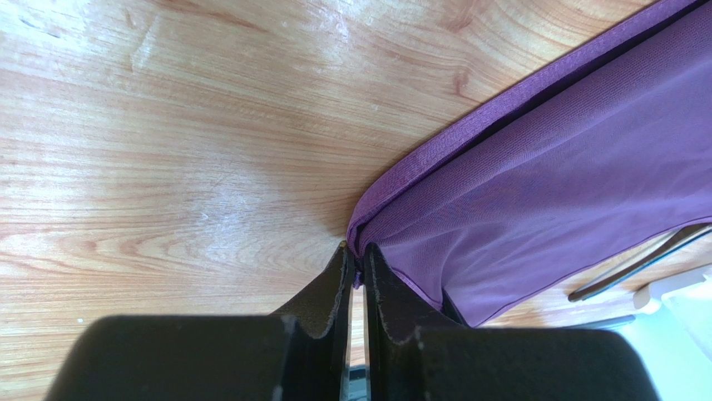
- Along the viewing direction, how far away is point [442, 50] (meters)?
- about 0.097 meters
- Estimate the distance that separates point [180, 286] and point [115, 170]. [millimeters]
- about 65 millimeters
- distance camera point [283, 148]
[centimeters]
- about 10.5 centimeters
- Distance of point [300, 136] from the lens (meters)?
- about 0.104 meters
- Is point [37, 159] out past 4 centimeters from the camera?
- yes
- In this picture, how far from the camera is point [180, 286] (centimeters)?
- about 14.2 centimeters
